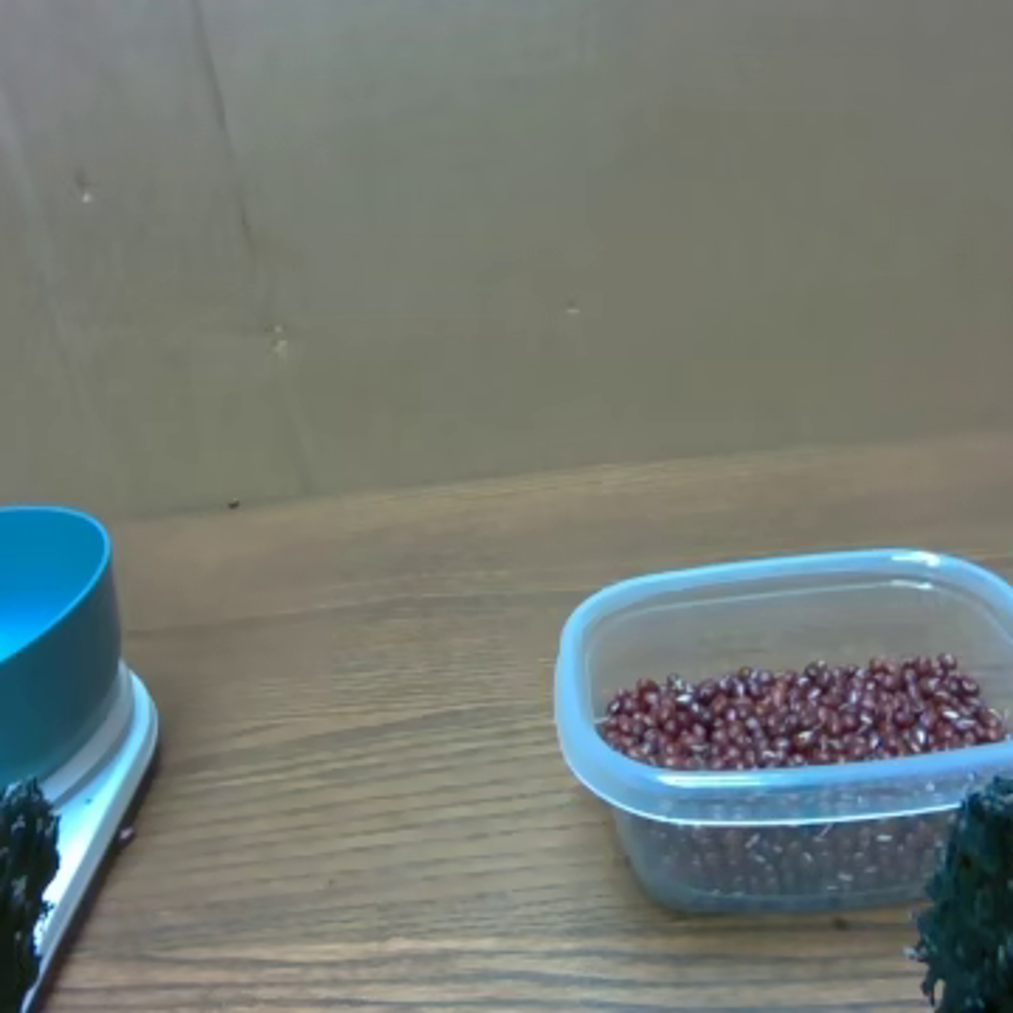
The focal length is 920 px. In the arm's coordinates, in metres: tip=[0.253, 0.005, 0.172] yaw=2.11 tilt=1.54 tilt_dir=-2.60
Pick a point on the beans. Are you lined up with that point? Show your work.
Beans: pixel (808, 713)
Spot straight below the gripper: below the picture
Offset right in the picture: about 0.086 m
Offset up in the picture: about 0.181 m
Picture right, in the arm's axes = (cos(yaw), sin(yaw)) = (cos(2.11), sin(2.11)) = (-0.513, 0.858)
Picture up, in the arm's axes = (-sin(yaw), cos(yaw)) = (-0.858, -0.513)
Move = offset right * picture right + offset up * picture up = 0.086 * (-0.513, 0.858) + 0.181 * (-0.858, -0.513) = (-0.199, -0.019) m
Target = tip + move = (0.253, 0.005) + (-0.199, -0.019) = (0.054, -0.014) m
Distance to move = sqrt((-0.199)^2 + (-0.019)^2) = 0.200 m
Lined up (within 0.02 m)? 0.200 >= 0.02, so no
